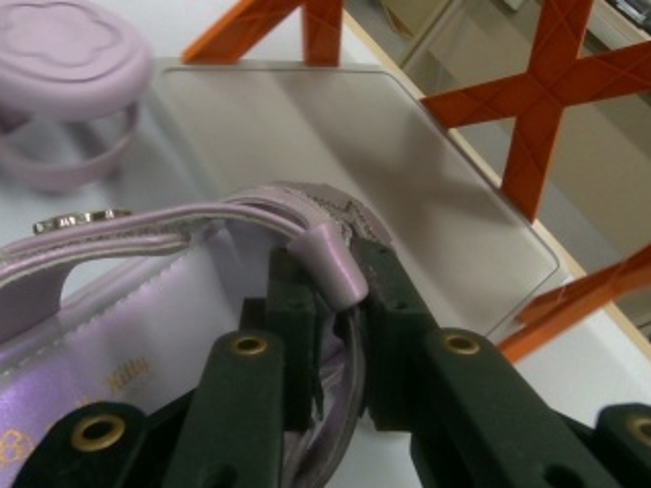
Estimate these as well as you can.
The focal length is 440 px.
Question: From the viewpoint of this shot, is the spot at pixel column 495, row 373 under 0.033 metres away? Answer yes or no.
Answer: No

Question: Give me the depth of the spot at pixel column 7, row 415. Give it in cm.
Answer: About 11.9 centimetres

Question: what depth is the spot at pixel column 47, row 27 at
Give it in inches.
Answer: About 5.4 inches

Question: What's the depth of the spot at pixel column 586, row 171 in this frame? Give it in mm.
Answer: About 1461 millimetres

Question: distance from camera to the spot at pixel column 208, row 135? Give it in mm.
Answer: About 240 millimetres

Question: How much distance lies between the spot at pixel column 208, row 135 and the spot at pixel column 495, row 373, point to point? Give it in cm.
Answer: About 21.0 centimetres

